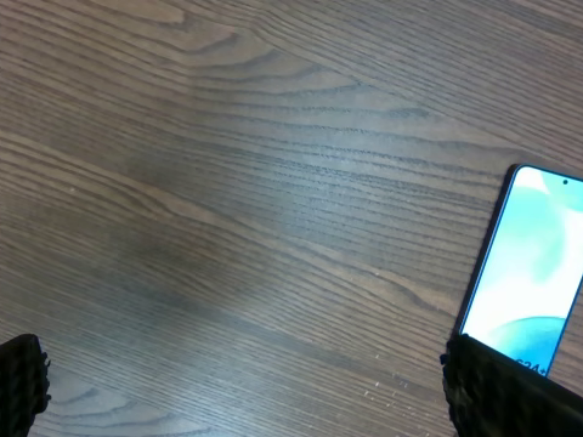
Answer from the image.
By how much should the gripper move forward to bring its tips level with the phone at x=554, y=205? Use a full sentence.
Along where the gripper points, the separation between its tips and the phone at x=554, y=205 is 0.188m.
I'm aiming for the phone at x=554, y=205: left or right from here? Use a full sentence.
In this image, the phone at x=554, y=205 sits on the gripper's right.
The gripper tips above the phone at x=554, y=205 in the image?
No.
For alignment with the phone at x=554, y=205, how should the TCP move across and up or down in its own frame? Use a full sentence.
In gripper coordinates, pointing the fingers straight at the phone at x=554, y=205 calls for a shift of 0.231m right and 0.043m down.
